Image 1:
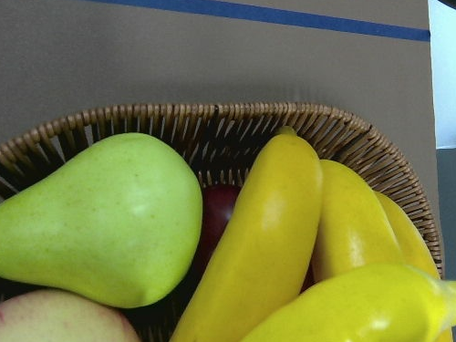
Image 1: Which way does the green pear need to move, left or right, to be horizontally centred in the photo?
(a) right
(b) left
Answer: (a)
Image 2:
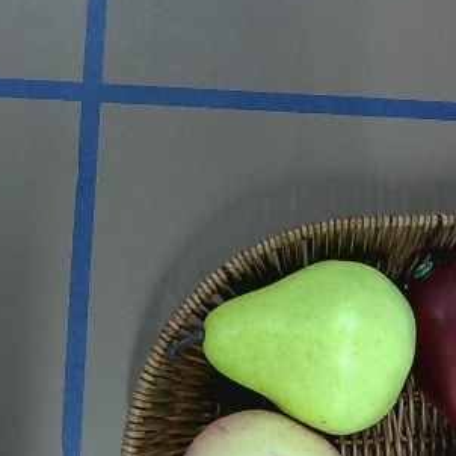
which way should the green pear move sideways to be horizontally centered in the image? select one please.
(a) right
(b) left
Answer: (b)
